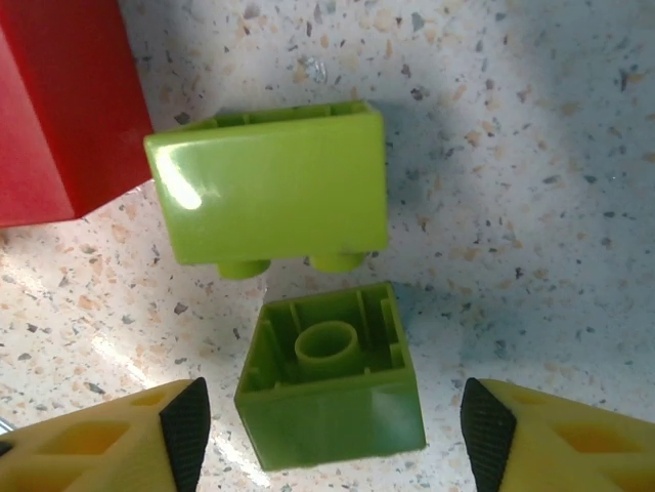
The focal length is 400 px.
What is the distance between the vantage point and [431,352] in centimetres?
10.2

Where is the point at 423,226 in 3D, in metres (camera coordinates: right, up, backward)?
(0.021, 0.005, -0.089)

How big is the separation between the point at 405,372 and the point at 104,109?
6.6cm

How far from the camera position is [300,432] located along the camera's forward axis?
0.071 meters

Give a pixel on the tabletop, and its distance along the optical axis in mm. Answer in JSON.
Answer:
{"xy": [531, 155], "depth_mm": 82}

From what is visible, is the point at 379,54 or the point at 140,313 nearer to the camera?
the point at 379,54

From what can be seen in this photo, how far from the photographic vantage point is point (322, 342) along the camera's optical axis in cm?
8.7

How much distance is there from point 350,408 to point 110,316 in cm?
6.7

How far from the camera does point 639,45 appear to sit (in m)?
0.074

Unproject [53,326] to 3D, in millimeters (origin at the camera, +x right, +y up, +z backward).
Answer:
(-70, -19, -101)

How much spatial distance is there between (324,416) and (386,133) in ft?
0.181

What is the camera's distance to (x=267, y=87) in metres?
0.078

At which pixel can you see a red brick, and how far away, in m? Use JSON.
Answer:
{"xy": [61, 101], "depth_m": 0.056}

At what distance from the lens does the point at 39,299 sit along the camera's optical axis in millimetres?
98

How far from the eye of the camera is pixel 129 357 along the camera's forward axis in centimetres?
10.5

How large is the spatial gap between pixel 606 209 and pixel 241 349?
0.300 feet

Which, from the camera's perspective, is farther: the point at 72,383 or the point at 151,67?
the point at 72,383

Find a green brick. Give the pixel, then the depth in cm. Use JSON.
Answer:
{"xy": [334, 400], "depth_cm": 6.8}

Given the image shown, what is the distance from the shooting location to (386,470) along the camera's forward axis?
0.120 metres
